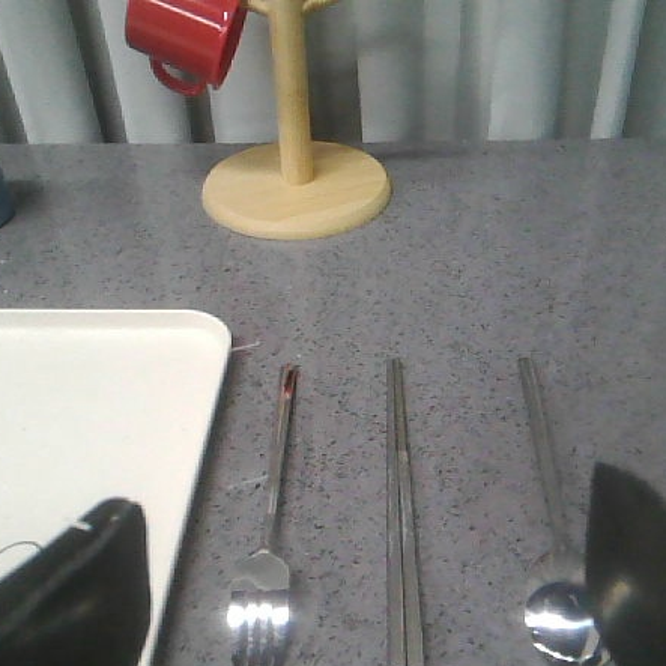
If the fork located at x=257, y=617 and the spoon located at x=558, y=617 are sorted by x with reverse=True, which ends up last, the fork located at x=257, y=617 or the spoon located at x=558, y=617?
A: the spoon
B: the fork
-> B
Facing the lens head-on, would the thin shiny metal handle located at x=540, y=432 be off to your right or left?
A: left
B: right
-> A
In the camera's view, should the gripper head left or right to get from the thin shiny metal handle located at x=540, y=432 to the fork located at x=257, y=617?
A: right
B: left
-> B
